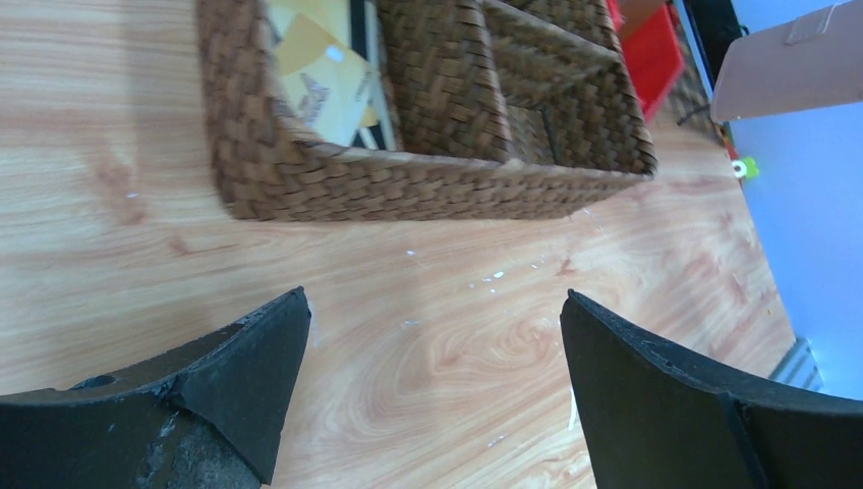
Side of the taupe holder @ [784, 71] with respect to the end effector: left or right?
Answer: Right, I think.
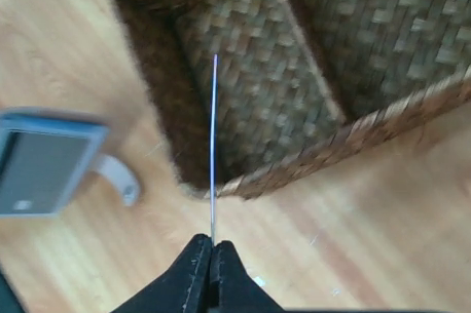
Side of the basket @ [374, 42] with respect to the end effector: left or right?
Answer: Right, I think.
